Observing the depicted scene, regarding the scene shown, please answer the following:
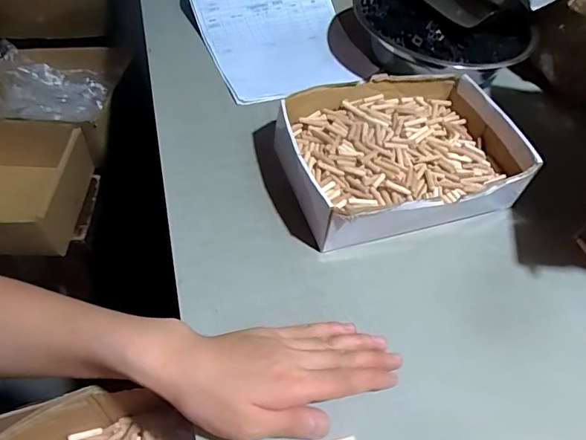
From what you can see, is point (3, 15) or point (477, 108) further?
point (3, 15)

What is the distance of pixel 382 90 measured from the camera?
0.54 m

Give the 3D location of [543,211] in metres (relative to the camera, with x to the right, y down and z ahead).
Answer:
(0.275, -0.009, 0.506)

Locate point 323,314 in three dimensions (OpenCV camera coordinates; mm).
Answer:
(28, 85, 411)

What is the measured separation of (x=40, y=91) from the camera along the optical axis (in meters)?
0.92

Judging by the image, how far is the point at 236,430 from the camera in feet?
1.01

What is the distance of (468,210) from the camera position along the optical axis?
473 millimetres

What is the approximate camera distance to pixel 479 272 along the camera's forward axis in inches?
17.68

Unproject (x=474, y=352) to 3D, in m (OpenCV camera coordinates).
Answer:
(0.159, 0.116, 0.403)

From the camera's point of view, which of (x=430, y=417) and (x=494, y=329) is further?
(x=494, y=329)

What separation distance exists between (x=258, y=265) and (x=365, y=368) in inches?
5.47

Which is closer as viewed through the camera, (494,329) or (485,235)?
(494,329)

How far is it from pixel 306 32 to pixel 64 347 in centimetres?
53.4

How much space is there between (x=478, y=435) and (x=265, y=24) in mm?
579

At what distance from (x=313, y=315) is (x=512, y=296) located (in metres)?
0.19

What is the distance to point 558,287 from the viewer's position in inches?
17.68

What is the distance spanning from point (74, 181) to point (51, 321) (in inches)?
18.07

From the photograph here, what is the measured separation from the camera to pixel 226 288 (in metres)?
0.42

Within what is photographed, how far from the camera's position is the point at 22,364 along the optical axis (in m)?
0.35

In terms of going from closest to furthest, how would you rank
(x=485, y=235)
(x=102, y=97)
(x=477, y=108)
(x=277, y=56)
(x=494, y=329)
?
1. (x=494, y=329)
2. (x=485, y=235)
3. (x=477, y=108)
4. (x=277, y=56)
5. (x=102, y=97)

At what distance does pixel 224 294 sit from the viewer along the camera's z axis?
0.41 m

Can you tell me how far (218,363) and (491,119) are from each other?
1.362ft

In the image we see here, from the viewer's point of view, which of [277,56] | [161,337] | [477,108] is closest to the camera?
[161,337]
